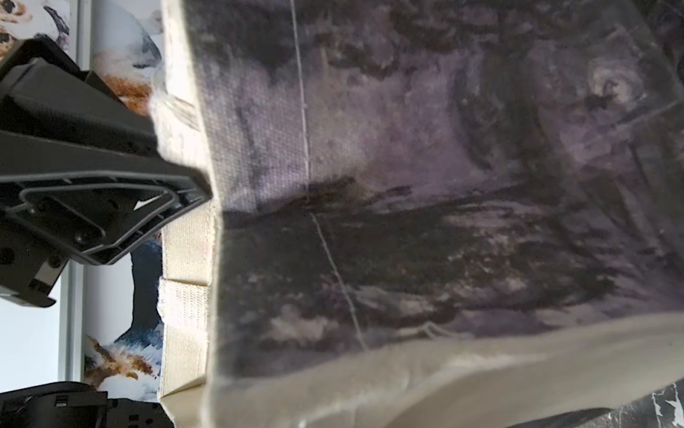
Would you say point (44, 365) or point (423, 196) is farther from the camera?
point (44, 365)

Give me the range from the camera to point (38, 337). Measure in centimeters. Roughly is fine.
72 centimeters

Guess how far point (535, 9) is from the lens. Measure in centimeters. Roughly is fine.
12 centimeters

